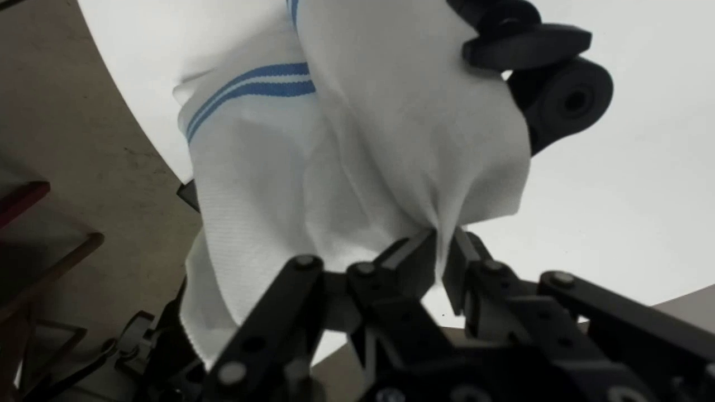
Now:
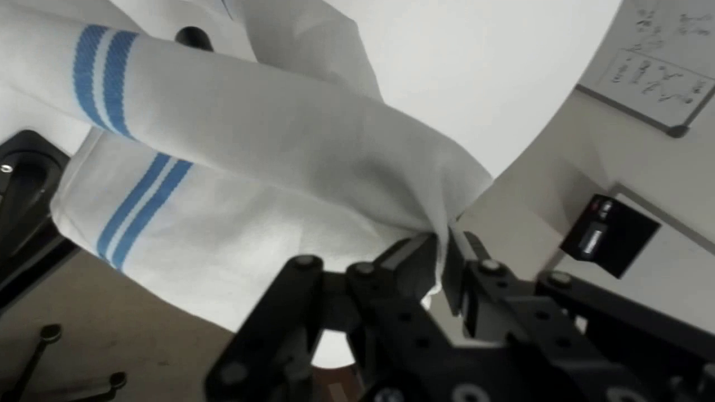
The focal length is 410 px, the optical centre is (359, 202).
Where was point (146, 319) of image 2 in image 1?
hidden
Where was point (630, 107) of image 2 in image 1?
out of view
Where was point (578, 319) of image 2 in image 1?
on the gripper
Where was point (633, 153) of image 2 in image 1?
out of view
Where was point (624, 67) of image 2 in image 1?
out of view
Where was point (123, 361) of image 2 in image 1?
hidden
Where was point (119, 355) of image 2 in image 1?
hidden
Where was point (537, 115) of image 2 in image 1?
out of view
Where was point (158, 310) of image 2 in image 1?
hidden
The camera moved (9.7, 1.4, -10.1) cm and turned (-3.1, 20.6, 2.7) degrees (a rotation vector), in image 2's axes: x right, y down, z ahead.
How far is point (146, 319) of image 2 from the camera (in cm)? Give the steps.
Same point in image 1: hidden, so can't triangulate
Depth by eye ≈ 182.2 cm
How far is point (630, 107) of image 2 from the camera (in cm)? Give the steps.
Same point in image 1: out of view, so can't triangulate
Depth by eye ≈ 127.4 cm
